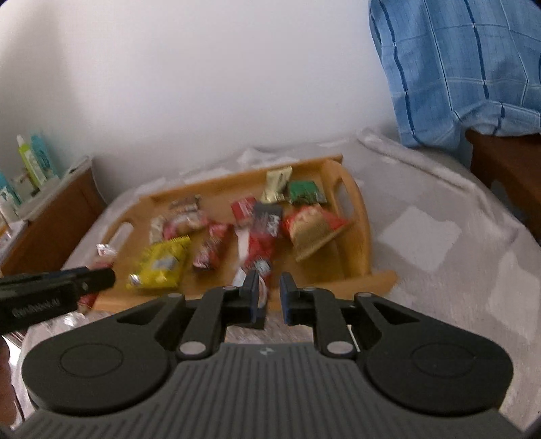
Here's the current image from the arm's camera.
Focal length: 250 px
please estimate depth for the spot at pixel <362, 216>
Measure in mm. Use a full sentence.

The camera is separated from the spot at pixel <362, 216> by 237 mm.

farther from camera: the spot at pixel <74, 125> than the spot at pixel <343, 245>?

Yes.

How far from the spot at pixel <275, 176> is the spot at pixel <368, 114> in mm? Use a full sentence.

The straight-line distance between the spot at pixel <368, 114> and the spot at pixel <275, 176> is 323 mm.

Depth reading at the spot at pixel <275, 176> in mm? Use a full sentence.

Along the camera's viewing axis, the spot at pixel <275, 176> is 379 mm out.

